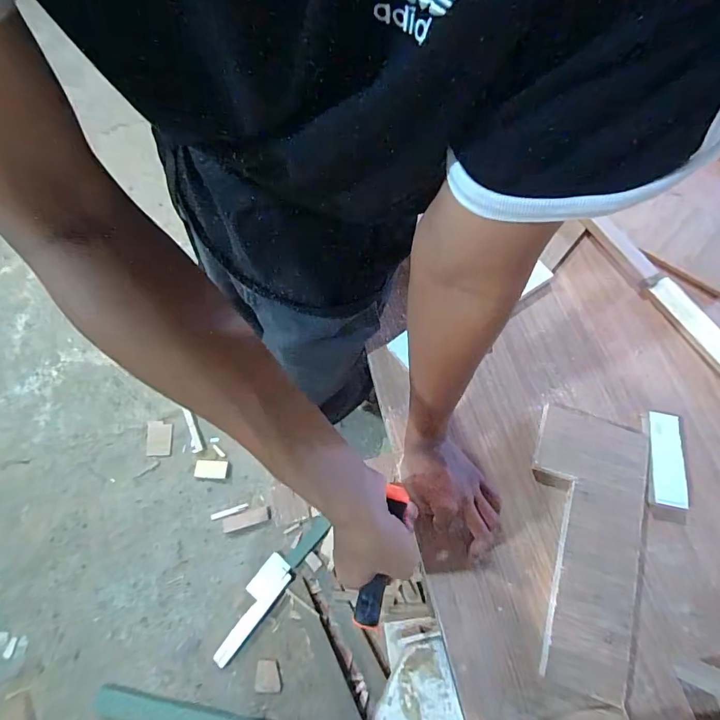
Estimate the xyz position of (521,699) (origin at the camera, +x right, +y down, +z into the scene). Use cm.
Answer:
(16.7, 35.1, 42.5)

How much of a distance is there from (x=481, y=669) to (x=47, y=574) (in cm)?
122.8

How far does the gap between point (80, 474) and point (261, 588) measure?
2.152ft

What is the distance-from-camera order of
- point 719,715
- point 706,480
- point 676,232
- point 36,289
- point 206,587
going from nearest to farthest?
point 719,715 → point 706,480 → point 676,232 → point 206,587 → point 36,289

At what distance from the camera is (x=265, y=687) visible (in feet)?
3.343

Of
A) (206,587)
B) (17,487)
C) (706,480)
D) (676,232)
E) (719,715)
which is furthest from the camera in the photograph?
(17,487)

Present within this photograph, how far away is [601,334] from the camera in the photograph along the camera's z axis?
0.583 meters

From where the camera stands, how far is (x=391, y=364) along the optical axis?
22.27 inches

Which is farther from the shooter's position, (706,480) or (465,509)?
(706,480)

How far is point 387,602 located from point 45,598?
0.910 metres

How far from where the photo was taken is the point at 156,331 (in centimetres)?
26.0

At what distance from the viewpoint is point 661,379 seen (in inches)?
21.65

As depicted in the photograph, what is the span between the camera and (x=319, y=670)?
103.0 cm

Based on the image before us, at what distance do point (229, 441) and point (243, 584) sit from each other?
15.77 inches

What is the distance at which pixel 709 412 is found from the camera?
53.3 centimetres

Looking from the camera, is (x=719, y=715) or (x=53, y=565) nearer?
(x=719, y=715)

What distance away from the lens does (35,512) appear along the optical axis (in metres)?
1.199

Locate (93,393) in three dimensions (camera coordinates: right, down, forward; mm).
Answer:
(-859, 108, 1328)

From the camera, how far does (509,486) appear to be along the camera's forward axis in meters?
0.504

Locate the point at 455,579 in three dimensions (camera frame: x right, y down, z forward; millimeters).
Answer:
(109, 248, 466)

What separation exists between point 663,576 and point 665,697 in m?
0.113

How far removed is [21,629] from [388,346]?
125.4 centimetres

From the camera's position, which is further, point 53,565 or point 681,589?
point 53,565
